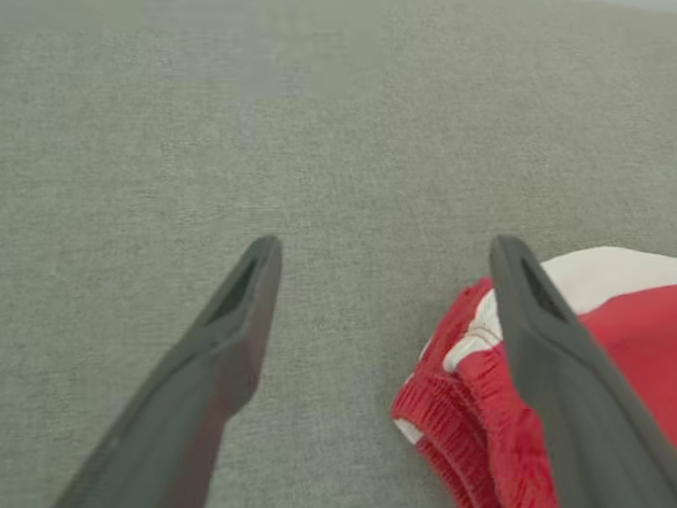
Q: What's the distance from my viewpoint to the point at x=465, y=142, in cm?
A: 29.6 cm from the camera.
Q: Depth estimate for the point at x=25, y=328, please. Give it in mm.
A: The point at x=25, y=328 sits about 210 mm away.
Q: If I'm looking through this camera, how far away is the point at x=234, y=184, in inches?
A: It's roughly 9.9 in from the lens.
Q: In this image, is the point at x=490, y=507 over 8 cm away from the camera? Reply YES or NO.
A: YES
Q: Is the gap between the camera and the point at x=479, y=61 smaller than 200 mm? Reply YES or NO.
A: NO
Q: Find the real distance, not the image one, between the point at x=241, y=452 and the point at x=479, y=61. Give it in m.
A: Best guess: 0.273 m.
